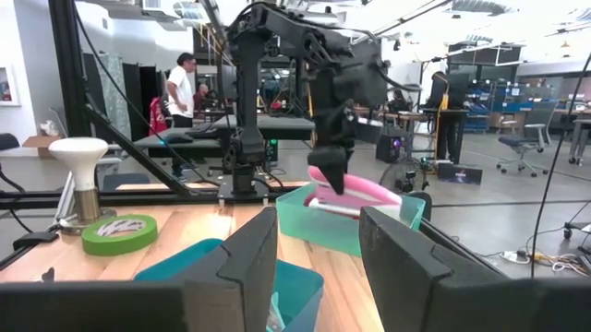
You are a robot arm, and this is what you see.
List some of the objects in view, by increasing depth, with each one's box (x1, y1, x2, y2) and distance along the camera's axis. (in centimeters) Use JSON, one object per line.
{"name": "teal plastic bin", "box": [134, 239, 324, 332], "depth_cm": 35.5}
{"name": "green tape roll", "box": [81, 215, 158, 256], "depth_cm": 49.5}
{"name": "teal plastic bin", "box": [276, 184, 425, 256], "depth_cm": 53.1}
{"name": "white light bulb", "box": [49, 137, 108, 191], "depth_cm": 53.7}
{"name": "black standing desk", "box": [134, 128, 223, 158], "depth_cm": 120.4}
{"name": "black box", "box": [438, 163, 483, 185], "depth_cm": 377.7}
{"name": "gray office chair", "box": [496, 101, 556, 177], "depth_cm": 398.2}
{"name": "cardboard box", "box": [22, 136, 62, 159], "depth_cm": 415.9}
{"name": "cardboard box", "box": [489, 112, 525, 133], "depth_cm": 533.3}

